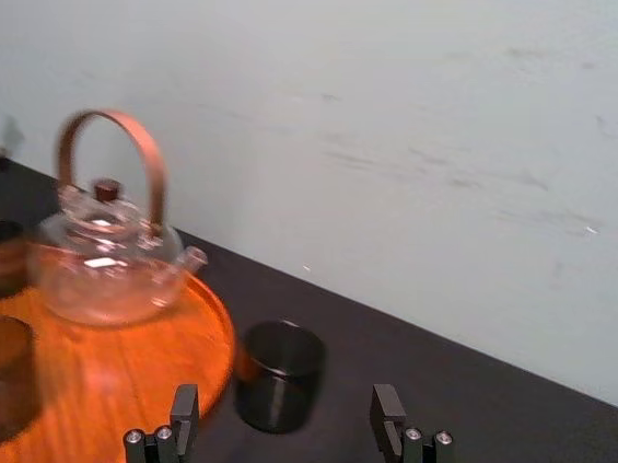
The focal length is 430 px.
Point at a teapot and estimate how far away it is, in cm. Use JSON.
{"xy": [108, 266], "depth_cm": 37.5}
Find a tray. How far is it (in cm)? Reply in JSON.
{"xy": [108, 381], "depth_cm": 34.1}
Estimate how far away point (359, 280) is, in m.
0.531
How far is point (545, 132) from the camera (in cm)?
39.2
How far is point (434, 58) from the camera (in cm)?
41.9
